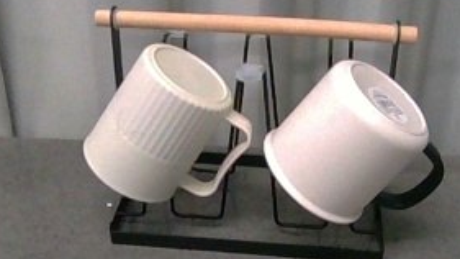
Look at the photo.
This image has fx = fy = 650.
(1) Which of the smooth white mug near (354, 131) or the wooden bar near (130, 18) would a wiper moving upward from the image's bottom border reach sooner?
Solution: the smooth white mug
(2) Hauling the wooden bar over to the smooth white mug, which side of the wooden bar is the trailing side, left or right?
Solution: left
(3) If the wooden bar is struck on the side facing toward the smooth white mug, which way does it get knocked from the camera's view, right or left?
Solution: left
